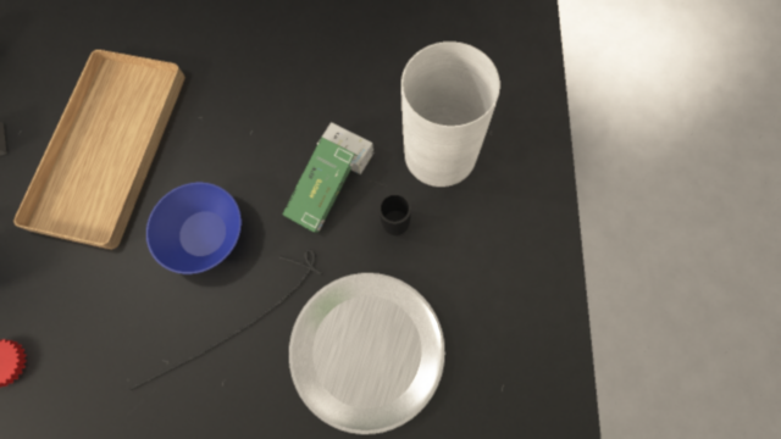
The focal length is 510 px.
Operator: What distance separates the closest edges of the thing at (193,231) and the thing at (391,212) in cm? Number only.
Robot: 17
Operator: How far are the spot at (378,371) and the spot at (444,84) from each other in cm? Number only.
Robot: 34
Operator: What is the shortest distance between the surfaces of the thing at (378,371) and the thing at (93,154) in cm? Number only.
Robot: 25
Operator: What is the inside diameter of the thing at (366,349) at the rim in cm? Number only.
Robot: 17
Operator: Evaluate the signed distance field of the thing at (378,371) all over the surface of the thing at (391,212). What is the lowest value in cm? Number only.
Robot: 5
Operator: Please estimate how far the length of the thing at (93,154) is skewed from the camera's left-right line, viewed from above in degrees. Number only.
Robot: 77
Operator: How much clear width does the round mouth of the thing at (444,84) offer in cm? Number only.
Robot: 9
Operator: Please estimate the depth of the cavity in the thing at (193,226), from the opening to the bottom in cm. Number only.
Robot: 3
